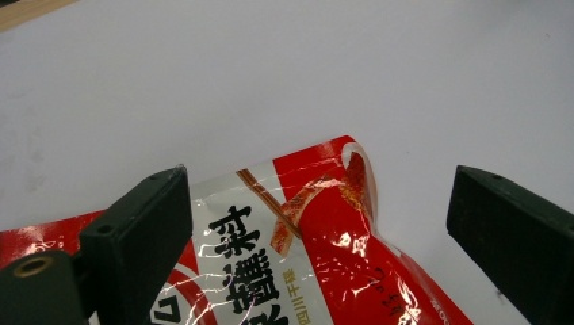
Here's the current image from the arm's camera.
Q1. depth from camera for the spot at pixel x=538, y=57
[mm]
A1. 251 millimetres

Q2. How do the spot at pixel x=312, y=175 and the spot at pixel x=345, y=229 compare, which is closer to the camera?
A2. The spot at pixel x=345, y=229

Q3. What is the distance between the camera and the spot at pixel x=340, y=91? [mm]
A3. 233 millimetres

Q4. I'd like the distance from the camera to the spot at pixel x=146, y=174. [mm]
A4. 197 millimetres

